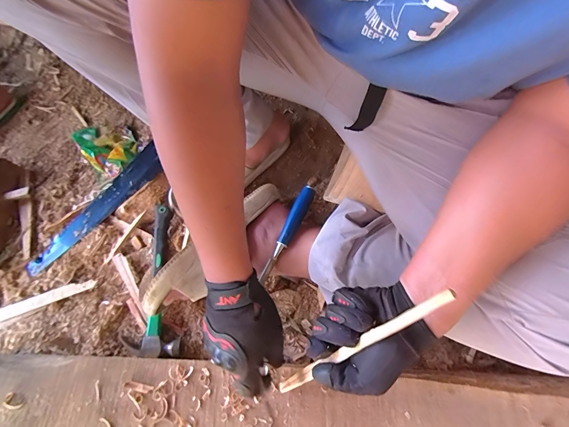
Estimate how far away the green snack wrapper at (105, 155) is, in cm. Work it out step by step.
Edges: (74, 142), (138, 142)
Actual span ≈ 14.0 cm
Span in the image = 138 − 74 = 64 px
Focal length ≈ 310 px
Distance from the camera = focal length × actual span / span in the image = 310 × 14.0 / 64 = 67.8 cm
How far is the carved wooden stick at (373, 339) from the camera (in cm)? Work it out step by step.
Edges: (278, 390), (453, 292)
Actual span ≈ 22.4 cm
Span in the image = √((453 − 278)² + (390 − 292)²) = 201 px
Distance from the camera = focal length × actual span / span in the image = 310 × 22.4 / 201 = 34.5 cm
